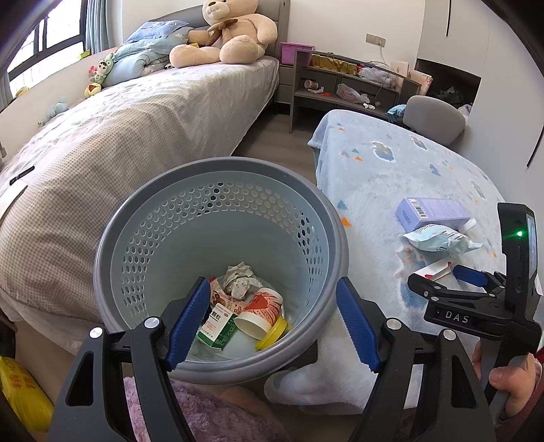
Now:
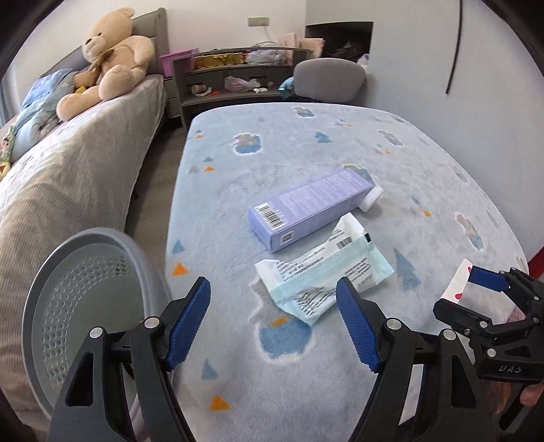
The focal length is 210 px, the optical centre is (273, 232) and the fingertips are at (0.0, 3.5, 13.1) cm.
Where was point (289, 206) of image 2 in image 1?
[428, 208]
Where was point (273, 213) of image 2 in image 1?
[420, 207]
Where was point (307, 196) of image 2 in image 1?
[436, 206]
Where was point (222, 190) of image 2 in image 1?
[371, 179]
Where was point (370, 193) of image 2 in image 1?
[469, 222]
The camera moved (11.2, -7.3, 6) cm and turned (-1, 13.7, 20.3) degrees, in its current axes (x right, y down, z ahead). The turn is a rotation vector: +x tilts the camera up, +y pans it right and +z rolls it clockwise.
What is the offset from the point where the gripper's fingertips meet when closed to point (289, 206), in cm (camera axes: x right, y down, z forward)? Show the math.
In image 1: (428, 208)
Lens distortion: too large to triangulate
Depth by eye ~ 20.9 cm
Right of the camera = (x - centre x) * depth / focal length = (289 - 273) * 20.9 / 210 = 1.6 cm
Down from the camera = (y - centre y) * depth / focal length = (206 - 232) * 20.9 / 210 = -2.6 cm
Offset = (right, down, depth) - fingertips = (1.6, -2.6, 20.9) - (0.0, 3.5, 13.1) = (1.6, -6.1, 7.8) cm
Between the fingers? no
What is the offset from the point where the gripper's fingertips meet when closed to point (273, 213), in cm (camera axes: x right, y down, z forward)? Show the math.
In image 1: (420, 207)
Lens distortion: too large to triangulate
Depth by eye ~ 20.4 cm
Right of the camera = (x - centre x) * depth / focal length = (273 - 273) * 20.4 / 210 = 0.0 cm
Down from the camera = (y - centre y) * depth / focal length = (213 - 232) * 20.4 / 210 = -1.8 cm
Offset = (right, down, depth) - fingertips = (0.0, -1.8, 20.4) - (0.0, 3.5, 13.1) = (0.0, -5.3, 7.3) cm
Between the fingers? no
